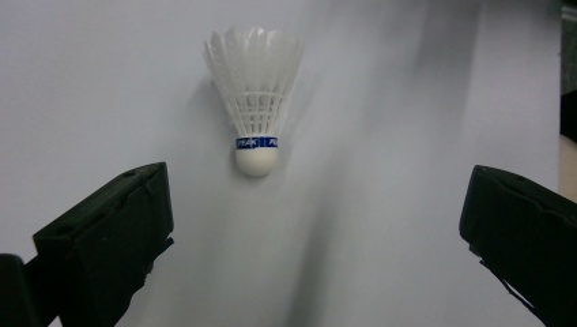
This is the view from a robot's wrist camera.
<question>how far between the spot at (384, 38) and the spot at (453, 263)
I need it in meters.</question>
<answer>0.163 meters</answer>
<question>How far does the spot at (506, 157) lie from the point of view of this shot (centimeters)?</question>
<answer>19.3 centimeters</answer>
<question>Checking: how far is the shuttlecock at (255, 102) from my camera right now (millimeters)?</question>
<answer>167 millimeters</answer>
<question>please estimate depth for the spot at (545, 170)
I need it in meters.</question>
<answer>0.190 meters</answer>
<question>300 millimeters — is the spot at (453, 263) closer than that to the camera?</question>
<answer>yes</answer>
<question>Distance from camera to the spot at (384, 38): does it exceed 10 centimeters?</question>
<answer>yes</answer>
